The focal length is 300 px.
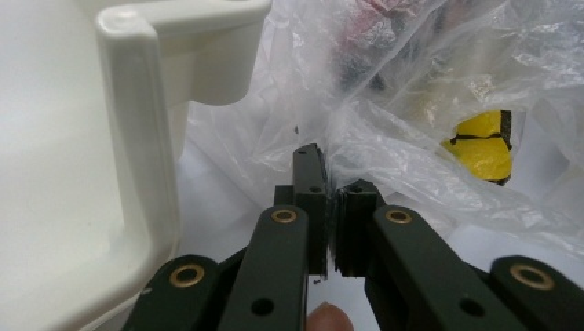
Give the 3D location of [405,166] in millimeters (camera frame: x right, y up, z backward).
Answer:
(38, 0, -100)

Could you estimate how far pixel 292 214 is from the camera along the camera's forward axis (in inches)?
2.95

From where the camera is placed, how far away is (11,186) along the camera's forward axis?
10.2 cm

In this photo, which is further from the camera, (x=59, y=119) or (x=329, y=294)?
(x=59, y=119)

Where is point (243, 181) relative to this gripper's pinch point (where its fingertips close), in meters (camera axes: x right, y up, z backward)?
(-0.029, 0.001, -0.007)

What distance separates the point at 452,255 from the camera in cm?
5.9

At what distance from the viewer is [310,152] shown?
0.341 feet

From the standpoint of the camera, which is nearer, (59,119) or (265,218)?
(265,218)

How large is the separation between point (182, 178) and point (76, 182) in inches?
1.44

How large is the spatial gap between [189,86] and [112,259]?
0.229 ft

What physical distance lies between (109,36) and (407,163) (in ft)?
0.290

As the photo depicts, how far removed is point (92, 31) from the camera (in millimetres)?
151

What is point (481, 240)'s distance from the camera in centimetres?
14.2

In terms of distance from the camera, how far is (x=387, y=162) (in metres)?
0.099

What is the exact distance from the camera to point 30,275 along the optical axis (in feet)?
0.294

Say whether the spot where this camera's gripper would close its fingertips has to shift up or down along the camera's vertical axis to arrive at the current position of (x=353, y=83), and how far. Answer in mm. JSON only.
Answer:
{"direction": "up", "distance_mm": 40}

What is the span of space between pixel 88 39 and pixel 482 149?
0.212 m

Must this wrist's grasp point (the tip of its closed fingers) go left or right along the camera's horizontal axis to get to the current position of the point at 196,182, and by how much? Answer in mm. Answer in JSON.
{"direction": "left", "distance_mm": 49}

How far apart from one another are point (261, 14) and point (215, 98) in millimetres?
20

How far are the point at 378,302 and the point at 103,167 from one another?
10.7 centimetres

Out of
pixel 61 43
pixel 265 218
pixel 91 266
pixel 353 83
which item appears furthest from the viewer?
pixel 61 43

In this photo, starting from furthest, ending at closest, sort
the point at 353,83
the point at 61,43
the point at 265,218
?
the point at 61,43
the point at 353,83
the point at 265,218

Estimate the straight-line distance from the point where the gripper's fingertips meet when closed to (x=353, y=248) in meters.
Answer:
0.034

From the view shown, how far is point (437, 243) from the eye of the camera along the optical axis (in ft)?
0.207

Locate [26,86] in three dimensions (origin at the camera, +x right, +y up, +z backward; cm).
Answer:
(-11.2, 3.4, -12.5)

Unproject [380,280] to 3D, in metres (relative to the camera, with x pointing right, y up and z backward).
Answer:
(0.021, -0.028, -0.072)

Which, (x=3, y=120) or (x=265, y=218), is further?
(x=3, y=120)
